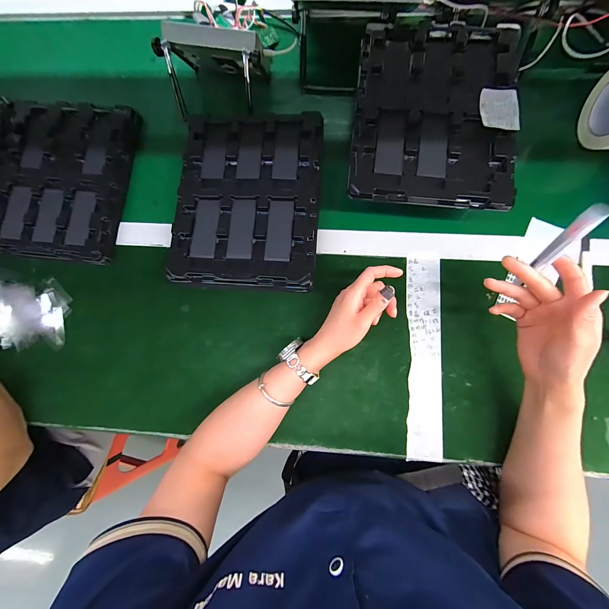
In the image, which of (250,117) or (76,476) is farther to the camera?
(76,476)

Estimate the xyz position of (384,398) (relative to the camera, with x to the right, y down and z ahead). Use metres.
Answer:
(0.119, 0.140, 0.387)

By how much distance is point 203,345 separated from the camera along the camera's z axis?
0.416m

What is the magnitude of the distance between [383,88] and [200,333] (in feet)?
1.499

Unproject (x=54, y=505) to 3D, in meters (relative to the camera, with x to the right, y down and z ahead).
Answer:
(-0.513, 0.412, 0.534)

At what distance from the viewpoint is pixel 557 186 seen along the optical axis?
18.53 inches

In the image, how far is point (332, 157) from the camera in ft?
1.473

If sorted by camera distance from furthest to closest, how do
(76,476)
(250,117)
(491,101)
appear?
1. (76,476)
2. (250,117)
3. (491,101)

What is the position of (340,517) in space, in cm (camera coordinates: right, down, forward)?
(3.4, 20.1, 24.6)

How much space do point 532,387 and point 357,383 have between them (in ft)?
0.704

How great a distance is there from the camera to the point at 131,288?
43.1cm

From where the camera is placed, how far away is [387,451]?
14.81 inches

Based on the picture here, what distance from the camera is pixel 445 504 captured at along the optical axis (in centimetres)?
34.8

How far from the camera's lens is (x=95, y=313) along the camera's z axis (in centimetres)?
43.2

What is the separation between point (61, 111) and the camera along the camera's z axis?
1.499ft

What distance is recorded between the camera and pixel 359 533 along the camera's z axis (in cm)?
22.9

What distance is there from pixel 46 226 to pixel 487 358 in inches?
28.92

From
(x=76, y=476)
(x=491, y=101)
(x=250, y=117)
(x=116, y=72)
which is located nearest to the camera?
(x=491, y=101)

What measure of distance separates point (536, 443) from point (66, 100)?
89.8 cm

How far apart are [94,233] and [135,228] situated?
0.059 metres

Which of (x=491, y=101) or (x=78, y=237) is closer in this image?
(x=491, y=101)

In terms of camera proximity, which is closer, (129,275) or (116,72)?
(129,275)

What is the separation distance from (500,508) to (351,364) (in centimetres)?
27.8
